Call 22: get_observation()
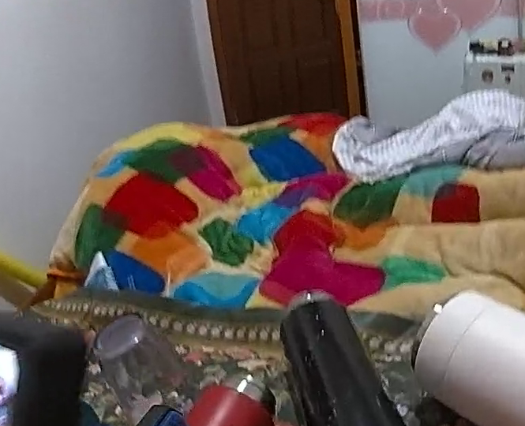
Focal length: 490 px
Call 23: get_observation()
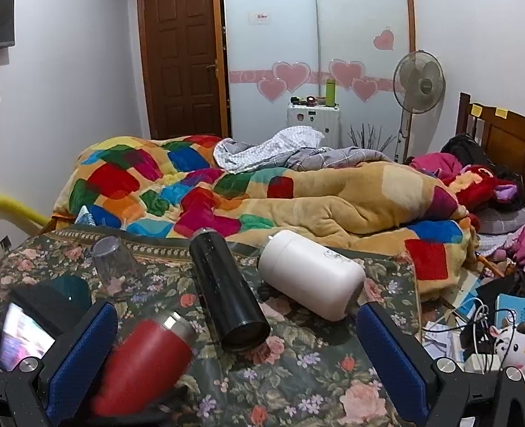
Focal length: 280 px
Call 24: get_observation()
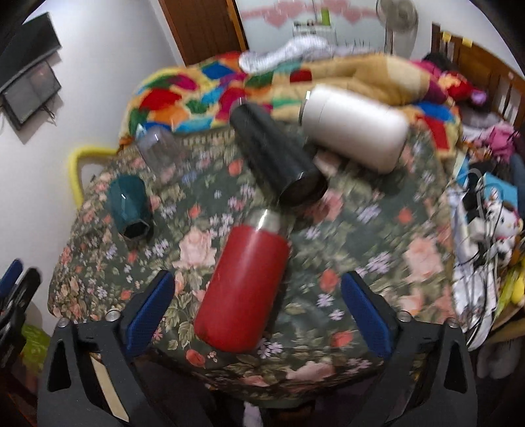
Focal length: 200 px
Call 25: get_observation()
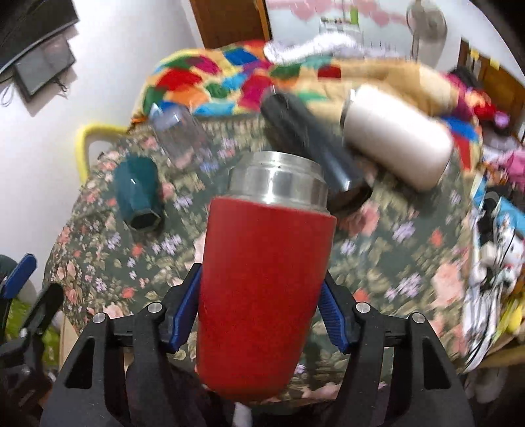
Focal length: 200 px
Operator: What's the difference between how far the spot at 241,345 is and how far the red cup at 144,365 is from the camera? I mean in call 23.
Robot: 136 millimeters
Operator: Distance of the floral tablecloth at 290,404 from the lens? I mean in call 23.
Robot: 256 millimeters
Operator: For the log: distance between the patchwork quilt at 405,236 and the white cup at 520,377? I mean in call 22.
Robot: 477 millimeters
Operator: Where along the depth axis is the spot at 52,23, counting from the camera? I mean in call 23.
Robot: 1142 millimeters
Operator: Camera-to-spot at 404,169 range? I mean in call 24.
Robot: 222 millimeters
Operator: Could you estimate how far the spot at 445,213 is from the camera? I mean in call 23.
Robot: 680 millimeters
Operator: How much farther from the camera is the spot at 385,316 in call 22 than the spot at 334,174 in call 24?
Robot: 273 millimeters
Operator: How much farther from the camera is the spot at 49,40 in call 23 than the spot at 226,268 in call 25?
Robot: 1092 millimeters
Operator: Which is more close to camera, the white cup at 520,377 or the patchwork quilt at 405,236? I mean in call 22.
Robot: The white cup
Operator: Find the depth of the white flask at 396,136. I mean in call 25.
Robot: 165 millimeters
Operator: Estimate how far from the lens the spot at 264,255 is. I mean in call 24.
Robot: 159 millimeters
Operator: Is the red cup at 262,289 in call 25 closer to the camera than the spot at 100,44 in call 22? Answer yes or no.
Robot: Yes
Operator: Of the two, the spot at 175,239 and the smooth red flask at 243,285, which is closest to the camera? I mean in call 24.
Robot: The smooth red flask at 243,285
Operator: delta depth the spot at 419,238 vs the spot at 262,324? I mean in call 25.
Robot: 91 millimeters
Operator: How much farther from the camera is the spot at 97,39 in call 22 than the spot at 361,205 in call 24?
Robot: 1756 millimeters
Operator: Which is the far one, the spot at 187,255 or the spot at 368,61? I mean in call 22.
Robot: The spot at 368,61
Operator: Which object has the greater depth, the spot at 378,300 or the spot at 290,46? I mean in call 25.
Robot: The spot at 290,46
